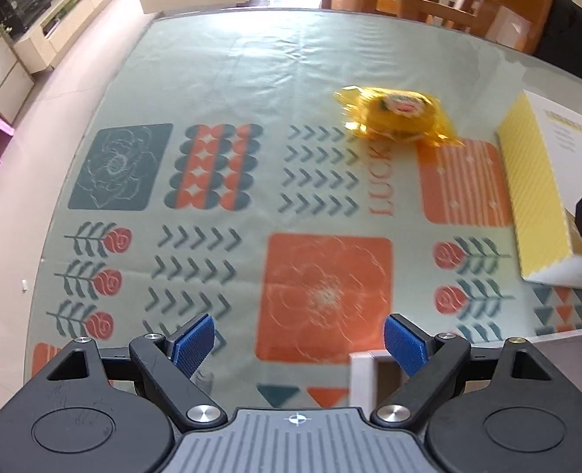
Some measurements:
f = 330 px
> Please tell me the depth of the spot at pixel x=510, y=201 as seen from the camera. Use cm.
~26.7cm
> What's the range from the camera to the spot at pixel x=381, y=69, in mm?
~330mm
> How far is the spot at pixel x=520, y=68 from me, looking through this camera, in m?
~0.350m
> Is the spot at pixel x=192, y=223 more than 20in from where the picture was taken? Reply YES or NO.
NO
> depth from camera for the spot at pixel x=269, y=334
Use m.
~0.230m
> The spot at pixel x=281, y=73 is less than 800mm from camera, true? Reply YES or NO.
YES
